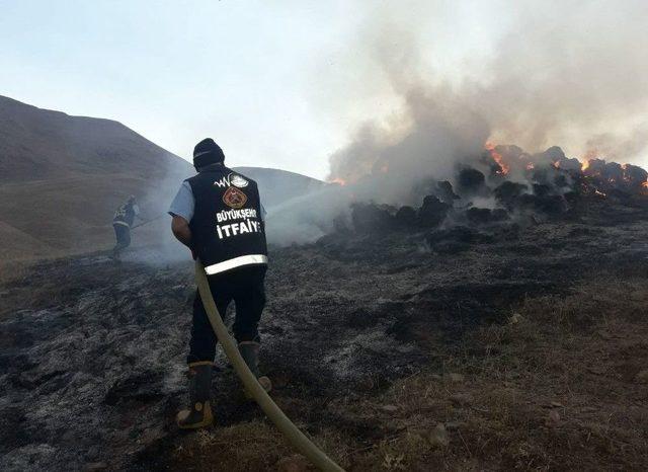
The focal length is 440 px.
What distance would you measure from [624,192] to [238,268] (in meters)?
11.8

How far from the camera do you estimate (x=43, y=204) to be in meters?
28.0

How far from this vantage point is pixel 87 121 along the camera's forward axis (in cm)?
6638

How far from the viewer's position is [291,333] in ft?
16.6

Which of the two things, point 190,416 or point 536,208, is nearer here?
point 190,416

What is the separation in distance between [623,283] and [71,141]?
63989mm

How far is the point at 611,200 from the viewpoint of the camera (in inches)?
435

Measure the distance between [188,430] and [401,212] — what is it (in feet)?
25.6

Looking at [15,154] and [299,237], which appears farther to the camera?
[15,154]

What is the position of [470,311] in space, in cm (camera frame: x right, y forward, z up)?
(168, 509, -87)

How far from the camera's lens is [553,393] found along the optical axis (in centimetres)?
310

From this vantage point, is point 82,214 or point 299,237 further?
point 82,214

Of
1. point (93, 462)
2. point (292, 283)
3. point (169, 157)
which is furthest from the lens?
point (169, 157)

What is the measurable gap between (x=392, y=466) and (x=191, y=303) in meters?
4.79

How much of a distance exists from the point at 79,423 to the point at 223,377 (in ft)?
3.85

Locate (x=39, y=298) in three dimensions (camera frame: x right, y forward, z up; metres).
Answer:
(-5.31, 8.27, -1.16)

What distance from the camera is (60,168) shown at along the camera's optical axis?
46688mm

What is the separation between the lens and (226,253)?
3.33m

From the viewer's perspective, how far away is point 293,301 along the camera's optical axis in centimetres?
630

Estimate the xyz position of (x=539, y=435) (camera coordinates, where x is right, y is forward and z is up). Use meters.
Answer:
(1.25, 2.56, -1.15)

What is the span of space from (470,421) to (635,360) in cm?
166

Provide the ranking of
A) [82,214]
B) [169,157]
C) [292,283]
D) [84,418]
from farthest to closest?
[169,157] > [82,214] > [292,283] > [84,418]

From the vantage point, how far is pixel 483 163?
42.9 feet
